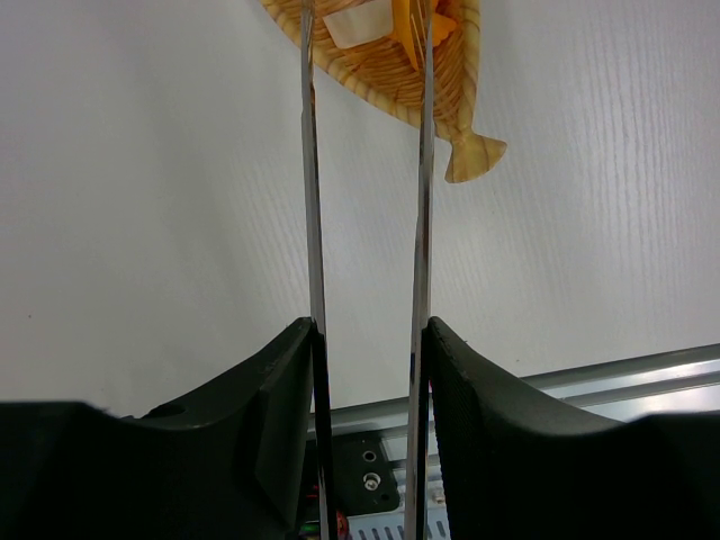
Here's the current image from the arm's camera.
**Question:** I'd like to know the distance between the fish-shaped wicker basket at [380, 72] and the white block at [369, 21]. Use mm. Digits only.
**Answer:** 24

